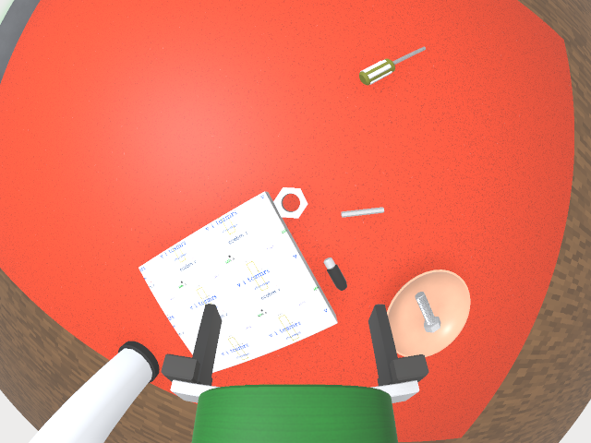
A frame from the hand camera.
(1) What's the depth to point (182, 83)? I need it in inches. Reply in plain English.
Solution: Looks like 13.3 in.
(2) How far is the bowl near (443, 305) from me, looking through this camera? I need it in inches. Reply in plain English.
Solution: Roughly 13.7 in.
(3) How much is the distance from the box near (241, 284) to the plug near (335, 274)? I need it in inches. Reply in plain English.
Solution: My estimate is 5.0 in.
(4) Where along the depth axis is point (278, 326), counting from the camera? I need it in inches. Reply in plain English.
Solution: Close to 13.1 in.
